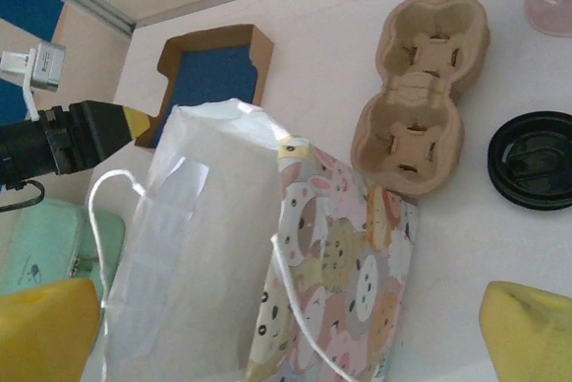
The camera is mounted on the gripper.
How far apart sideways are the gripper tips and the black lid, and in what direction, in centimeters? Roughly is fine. right: 24
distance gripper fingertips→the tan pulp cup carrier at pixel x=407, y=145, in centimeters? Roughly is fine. 36
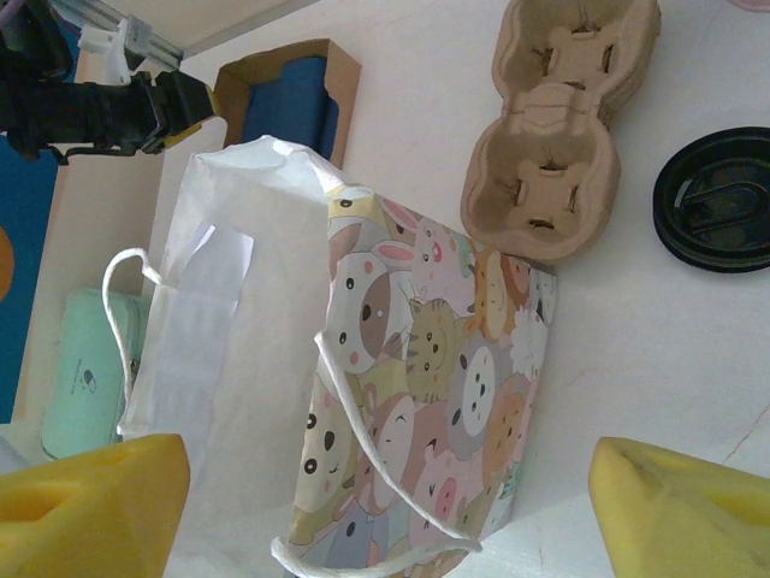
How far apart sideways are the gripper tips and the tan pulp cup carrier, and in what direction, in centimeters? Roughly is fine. right: 14
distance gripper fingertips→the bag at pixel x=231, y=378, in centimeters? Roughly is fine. 22
